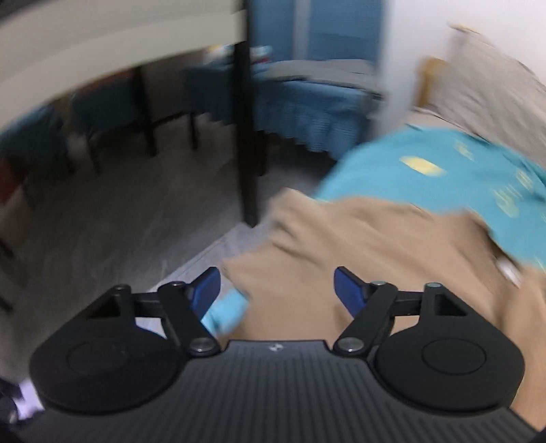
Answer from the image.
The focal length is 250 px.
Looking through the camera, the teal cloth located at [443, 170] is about 38 cm away.
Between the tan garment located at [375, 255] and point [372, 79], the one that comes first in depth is the tan garment located at [375, 255].
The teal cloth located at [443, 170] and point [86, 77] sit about 61 cm from each other.
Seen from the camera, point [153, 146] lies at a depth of 117 cm.
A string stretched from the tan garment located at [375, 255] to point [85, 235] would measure 101 cm.
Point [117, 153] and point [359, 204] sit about 145 cm from each other.
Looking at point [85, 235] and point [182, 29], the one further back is point [85, 235].
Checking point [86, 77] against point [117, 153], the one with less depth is point [86, 77].
